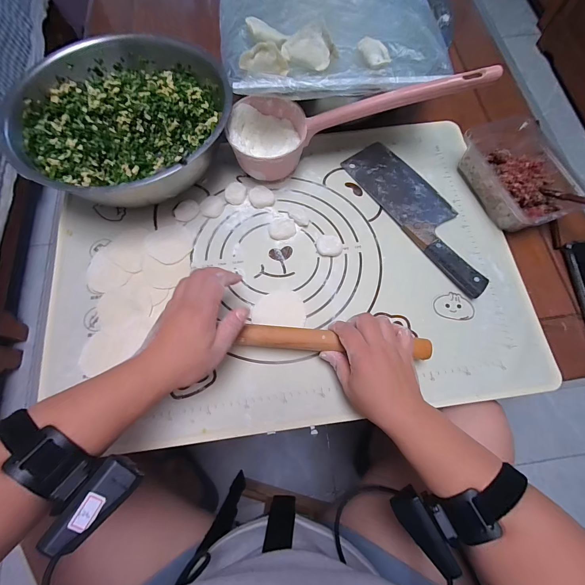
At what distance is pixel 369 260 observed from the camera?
0.449m

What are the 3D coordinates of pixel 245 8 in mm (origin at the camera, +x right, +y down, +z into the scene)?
(-67, -411, 446)

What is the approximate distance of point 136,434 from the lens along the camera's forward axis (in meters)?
0.363

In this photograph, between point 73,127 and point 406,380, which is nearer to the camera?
point 406,380

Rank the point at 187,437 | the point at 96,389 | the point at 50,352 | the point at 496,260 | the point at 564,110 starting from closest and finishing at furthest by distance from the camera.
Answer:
the point at 96,389, the point at 187,437, the point at 50,352, the point at 496,260, the point at 564,110

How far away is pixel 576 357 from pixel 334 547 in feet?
1.300

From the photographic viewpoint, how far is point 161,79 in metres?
0.500

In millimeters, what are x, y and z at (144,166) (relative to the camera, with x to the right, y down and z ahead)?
(-238, -202, 493)

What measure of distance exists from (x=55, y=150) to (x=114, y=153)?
0.247 ft

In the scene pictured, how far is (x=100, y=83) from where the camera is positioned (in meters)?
0.494

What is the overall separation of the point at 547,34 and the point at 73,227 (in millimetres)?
2042

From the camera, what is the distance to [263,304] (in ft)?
1.379

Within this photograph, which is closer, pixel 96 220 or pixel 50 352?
pixel 50 352

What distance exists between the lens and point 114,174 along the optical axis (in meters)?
0.476

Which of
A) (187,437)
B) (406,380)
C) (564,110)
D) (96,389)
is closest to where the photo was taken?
(96,389)

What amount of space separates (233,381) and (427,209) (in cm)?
38.0

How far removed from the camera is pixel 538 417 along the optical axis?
2.821 ft

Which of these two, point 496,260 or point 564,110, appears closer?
point 496,260

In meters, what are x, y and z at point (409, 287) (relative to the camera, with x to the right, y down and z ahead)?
(0.166, -0.006, 0.436)

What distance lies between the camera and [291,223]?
0.459 meters

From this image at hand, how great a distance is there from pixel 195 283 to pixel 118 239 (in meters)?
0.217

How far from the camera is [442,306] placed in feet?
1.401

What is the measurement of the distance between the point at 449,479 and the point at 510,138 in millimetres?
518
